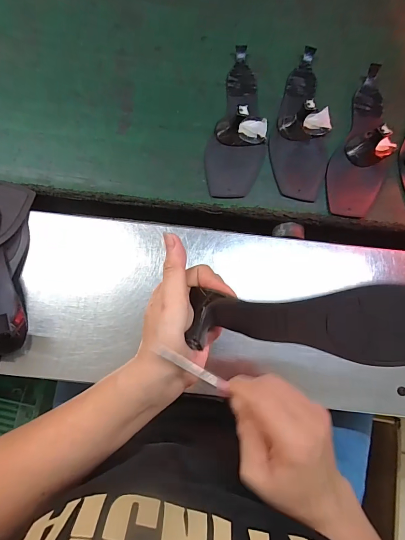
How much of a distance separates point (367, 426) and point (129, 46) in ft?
2.227

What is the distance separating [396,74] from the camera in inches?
18.85

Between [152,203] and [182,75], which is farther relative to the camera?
[182,75]

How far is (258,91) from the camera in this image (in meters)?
0.468

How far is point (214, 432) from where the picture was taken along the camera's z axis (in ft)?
1.128

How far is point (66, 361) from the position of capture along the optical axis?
36.8cm

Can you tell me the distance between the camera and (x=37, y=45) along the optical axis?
480 mm

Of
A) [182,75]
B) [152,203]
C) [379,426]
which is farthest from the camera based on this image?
[379,426]

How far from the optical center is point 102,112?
45.7cm

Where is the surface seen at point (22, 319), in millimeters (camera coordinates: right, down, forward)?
(-205, 56, 365)

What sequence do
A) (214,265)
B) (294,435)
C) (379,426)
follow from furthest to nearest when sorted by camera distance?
1. (379,426)
2. (214,265)
3. (294,435)

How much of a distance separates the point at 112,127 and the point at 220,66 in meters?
0.183

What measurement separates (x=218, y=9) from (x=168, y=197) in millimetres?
326

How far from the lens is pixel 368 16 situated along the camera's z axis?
0.513m

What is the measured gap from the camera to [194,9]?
50.1cm

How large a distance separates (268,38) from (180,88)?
170 mm

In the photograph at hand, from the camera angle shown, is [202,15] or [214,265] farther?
[202,15]

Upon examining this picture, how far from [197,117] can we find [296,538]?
0.471m

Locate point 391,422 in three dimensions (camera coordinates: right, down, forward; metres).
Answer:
(0.516, 0.418, 0.872)

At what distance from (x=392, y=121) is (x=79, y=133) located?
0.449m

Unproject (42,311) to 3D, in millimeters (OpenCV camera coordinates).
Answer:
(-188, 49, 375)

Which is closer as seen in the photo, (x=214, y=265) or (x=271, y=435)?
(x=271, y=435)

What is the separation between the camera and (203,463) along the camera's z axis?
0.911 feet
